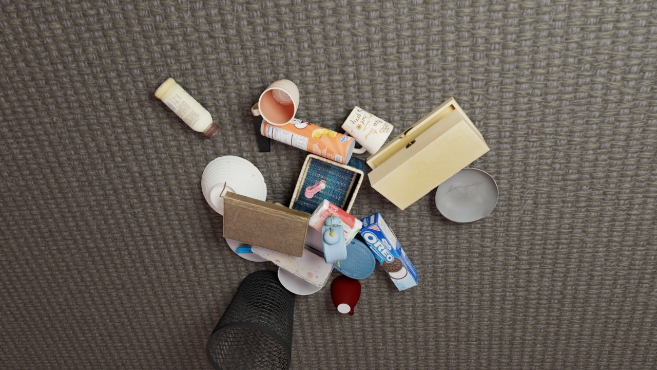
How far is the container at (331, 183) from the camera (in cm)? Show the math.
Edges: (296, 183), (361, 183)
True size ≈ 16.2 cm
Apparent size = 361 - 296 = 65 px
Focal length ≈ 470 px
Depth = focal length × true size / apparent size = 470 × 16.2 / 65 = 117.1 cm
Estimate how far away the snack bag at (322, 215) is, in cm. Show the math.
Edges: (314, 210), (354, 236)
True size ≈ 11.6 cm
Apparent size = √((354 - 314)² + (236 - 210)²) = 48 px
Depth = focal length × true size / apparent size = 470 × 11.6 / 48 = 113.6 cm
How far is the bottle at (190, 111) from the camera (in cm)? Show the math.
Edges: (161, 84), (215, 134)
True size ≈ 17.3 cm
Apparent size = √((215 - 161)² + (134 - 84)²) = 74 px
Depth = focal length × true size / apparent size = 470 × 17.3 / 74 = 109.9 cm
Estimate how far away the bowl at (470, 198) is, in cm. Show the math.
Edges: (435, 195), (498, 195)
True size ≈ 15.3 cm
Apparent size = 498 - 435 = 63 px
Depth = focal length × true size / apparent size = 470 × 15.3 / 63 = 114.1 cm
